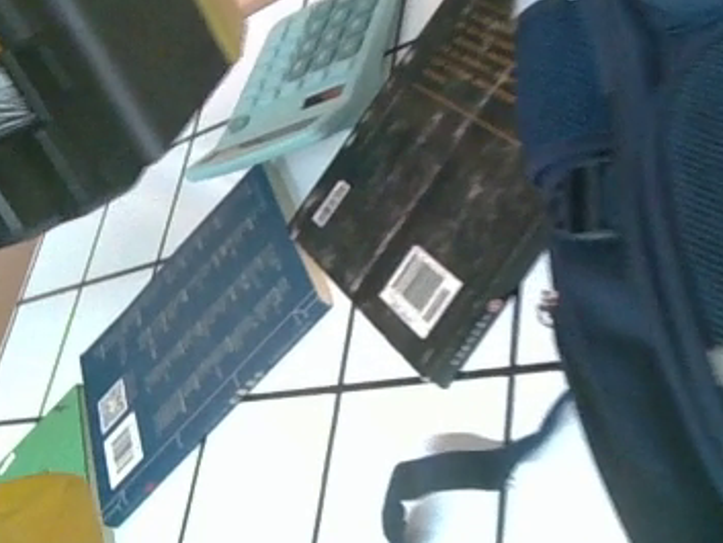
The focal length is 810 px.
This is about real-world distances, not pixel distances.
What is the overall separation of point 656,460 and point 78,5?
0.20m

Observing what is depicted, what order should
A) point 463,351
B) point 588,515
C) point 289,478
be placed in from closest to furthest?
point 588,515 < point 463,351 < point 289,478

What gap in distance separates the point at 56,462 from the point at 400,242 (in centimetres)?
27.9

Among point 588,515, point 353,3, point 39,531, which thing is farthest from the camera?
point 353,3

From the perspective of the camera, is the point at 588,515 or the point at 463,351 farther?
the point at 463,351

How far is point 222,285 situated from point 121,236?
0.17 metres

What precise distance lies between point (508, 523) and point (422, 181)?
16.1 centimetres

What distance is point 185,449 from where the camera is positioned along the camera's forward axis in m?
0.45

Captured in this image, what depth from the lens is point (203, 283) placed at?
492 millimetres

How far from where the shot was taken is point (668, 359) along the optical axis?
0.22 m

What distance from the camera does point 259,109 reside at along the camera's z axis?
1.636 ft

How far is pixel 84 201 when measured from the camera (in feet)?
0.68

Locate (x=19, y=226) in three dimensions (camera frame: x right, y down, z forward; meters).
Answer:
(-0.078, -0.011, 0.197)

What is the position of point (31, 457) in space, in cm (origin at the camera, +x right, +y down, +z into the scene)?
(-20.4, 11.6, 54.6)

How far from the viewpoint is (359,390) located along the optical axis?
1.262 feet

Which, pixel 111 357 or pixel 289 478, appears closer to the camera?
pixel 289 478

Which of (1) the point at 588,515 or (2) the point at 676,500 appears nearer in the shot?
(2) the point at 676,500

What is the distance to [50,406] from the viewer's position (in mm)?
595

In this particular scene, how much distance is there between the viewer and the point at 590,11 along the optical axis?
27.8 centimetres

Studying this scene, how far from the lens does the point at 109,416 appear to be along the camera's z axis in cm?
51.0

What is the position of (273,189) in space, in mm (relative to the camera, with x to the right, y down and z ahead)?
(-50, -48, 478)

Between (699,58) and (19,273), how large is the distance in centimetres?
64.8

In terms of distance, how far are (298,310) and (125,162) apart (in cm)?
21.6
